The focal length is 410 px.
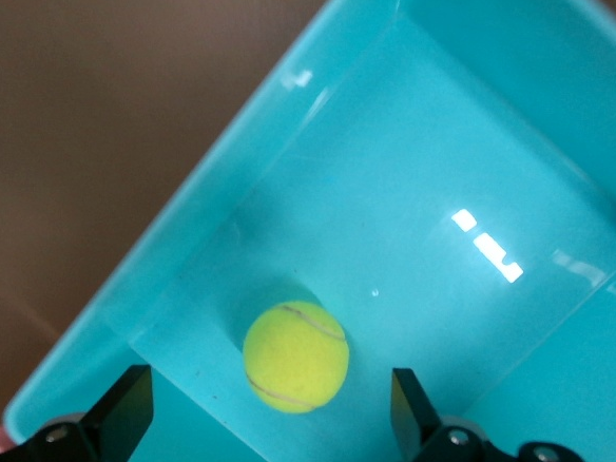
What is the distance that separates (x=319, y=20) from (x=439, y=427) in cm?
15.0

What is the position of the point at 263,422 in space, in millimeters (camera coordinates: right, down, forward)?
(-33, 141, 300)

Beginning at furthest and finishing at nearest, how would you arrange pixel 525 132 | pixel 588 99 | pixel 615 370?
pixel 525 132
pixel 615 370
pixel 588 99

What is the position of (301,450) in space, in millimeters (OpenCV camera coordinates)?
(-5, 163, 302)

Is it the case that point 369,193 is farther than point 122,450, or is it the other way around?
point 369,193

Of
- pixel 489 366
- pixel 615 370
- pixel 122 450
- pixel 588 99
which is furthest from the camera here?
pixel 489 366

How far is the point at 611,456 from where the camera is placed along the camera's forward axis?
0.646ft

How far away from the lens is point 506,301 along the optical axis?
275 mm

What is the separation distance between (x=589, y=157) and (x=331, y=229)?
161mm

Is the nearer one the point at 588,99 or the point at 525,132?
the point at 588,99

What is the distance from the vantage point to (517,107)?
0.253 m

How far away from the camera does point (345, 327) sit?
0.934 feet

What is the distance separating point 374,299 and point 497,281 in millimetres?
82

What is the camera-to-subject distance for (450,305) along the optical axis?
0.911 ft

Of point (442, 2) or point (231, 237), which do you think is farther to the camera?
point (231, 237)

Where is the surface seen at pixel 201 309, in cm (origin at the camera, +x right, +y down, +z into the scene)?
(-7.5, 5.6, 28.8)

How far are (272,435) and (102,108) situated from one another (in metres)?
0.260

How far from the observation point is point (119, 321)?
24.7cm

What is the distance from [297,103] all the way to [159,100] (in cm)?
10.2

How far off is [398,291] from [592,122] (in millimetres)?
147

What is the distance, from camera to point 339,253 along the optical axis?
0.276m

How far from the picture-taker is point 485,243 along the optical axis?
270mm

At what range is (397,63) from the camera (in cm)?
25.5
